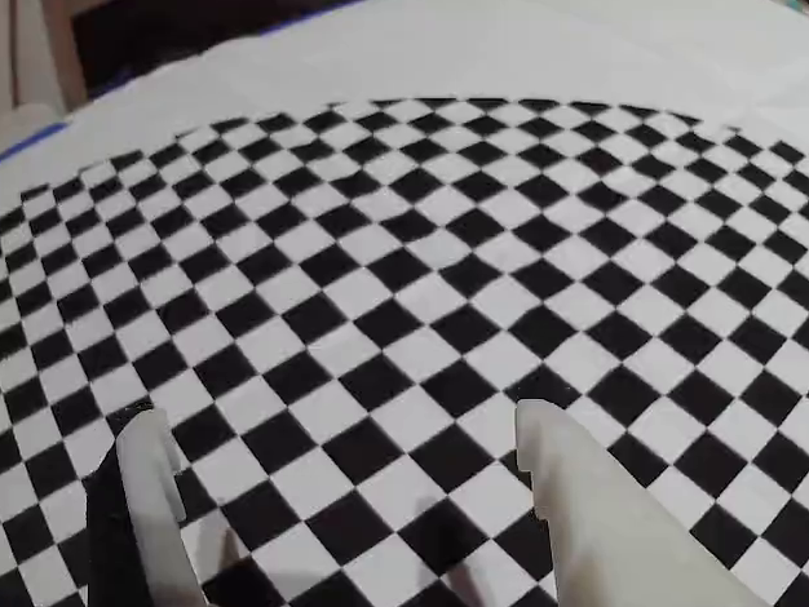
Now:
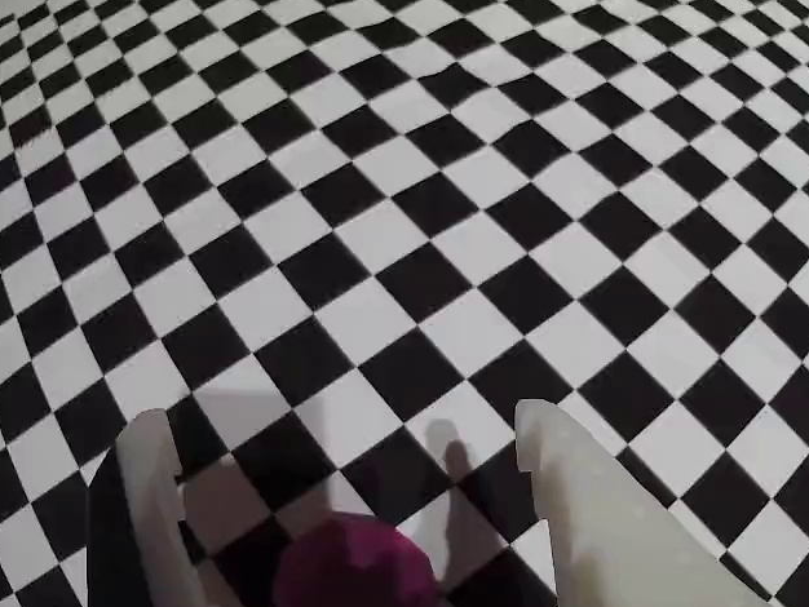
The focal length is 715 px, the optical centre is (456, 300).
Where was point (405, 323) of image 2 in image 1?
[445, 420]
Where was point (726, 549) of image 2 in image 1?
out of view
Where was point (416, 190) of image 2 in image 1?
[450, 316]
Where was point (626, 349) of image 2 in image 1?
hidden
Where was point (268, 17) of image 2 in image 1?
[310, 169]
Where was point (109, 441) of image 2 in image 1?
hidden
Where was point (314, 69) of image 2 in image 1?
[356, 216]
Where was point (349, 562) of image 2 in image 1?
out of view
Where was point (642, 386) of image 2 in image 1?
hidden
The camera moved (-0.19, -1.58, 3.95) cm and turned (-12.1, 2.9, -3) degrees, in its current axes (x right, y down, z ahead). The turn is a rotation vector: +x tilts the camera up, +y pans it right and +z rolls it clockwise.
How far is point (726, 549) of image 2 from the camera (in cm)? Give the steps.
Same point in image 1: out of view, so can't triangulate
Depth by eye: about 15.9 cm
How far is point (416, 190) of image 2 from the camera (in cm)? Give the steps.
Same point in image 1: (450, 316)
Lens distortion: small
With the camera's turn undone = (450, 316) rotated by (12.1, -2.9, 3) degrees = (416, 162)
Shift in y = 162 - 190 = -28 px
Pixels from centre = 162 - 300 = -138 px
Depth = (focal length * move down - pixels from centre * move ahead) / shift = (715 * (-1.58) - (-138) * 3.95) / (-28) = (-1129.7 - (-545.1)) / (-28) = -584.6 / (-28) = 20.9 cm
